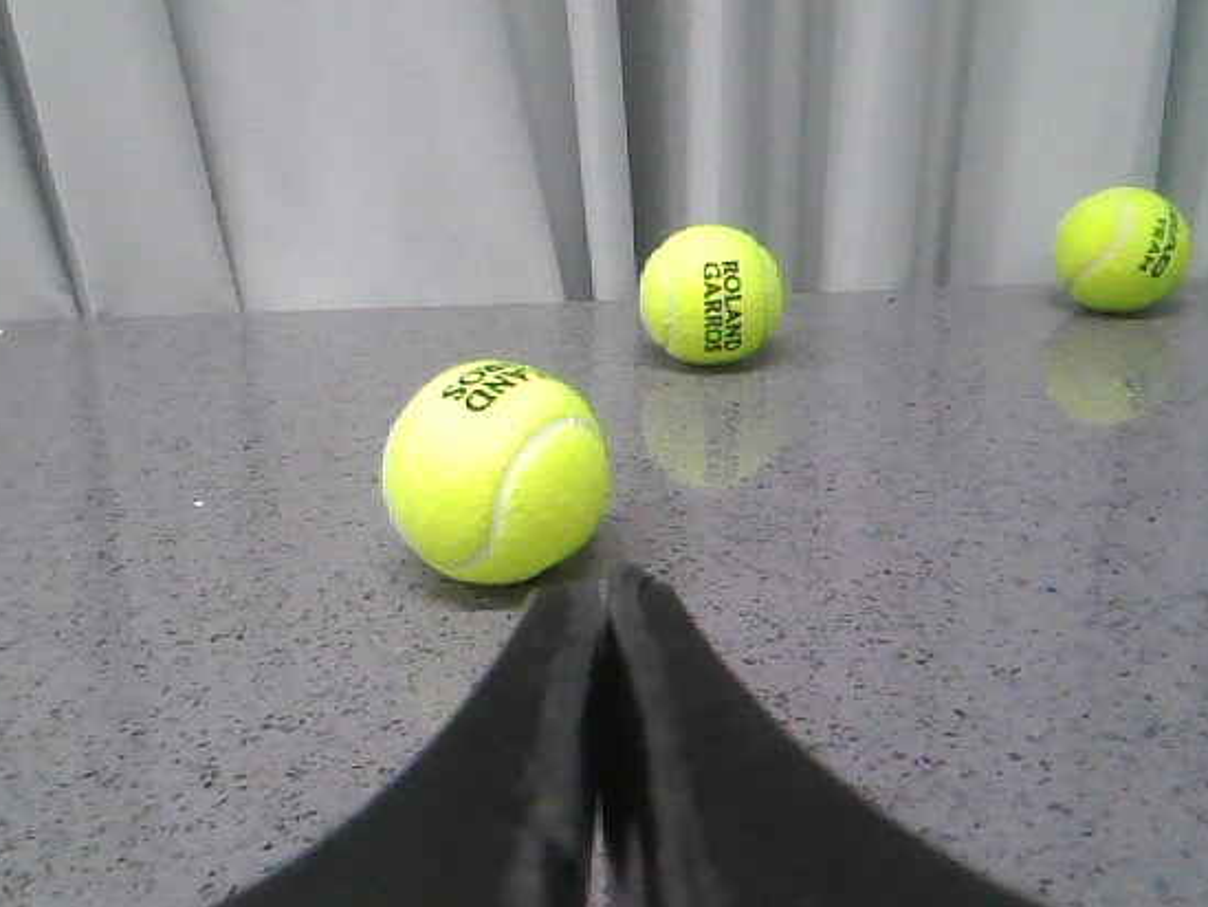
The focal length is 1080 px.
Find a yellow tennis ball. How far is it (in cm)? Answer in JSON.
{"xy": [493, 481], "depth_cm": 30.1}
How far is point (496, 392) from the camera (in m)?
0.31
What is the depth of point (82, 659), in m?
0.31
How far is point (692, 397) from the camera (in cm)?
48.9
